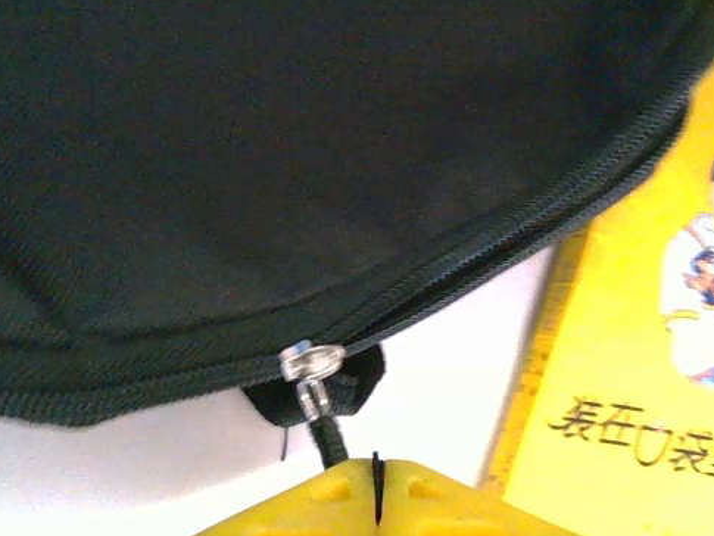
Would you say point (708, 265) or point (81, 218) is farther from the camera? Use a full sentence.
Between point (708, 265) and point (81, 218), the object deeper in the scene is point (708, 265).

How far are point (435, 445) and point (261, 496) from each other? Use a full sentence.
In the real scene, point (435, 445) and point (261, 496) are separated by 5.6 cm, point to point.

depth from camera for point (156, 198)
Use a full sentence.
From the lens, point (156, 198) is about 14.6 cm away.

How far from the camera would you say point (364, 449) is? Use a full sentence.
Seen from the camera, point (364, 449) lies at a depth of 18.0 cm.

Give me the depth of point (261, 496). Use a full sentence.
Point (261, 496) has a depth from the camera of 17.3 cm.

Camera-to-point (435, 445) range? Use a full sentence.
Point (435, 445) appears at a camera distance of 18.5 cm.

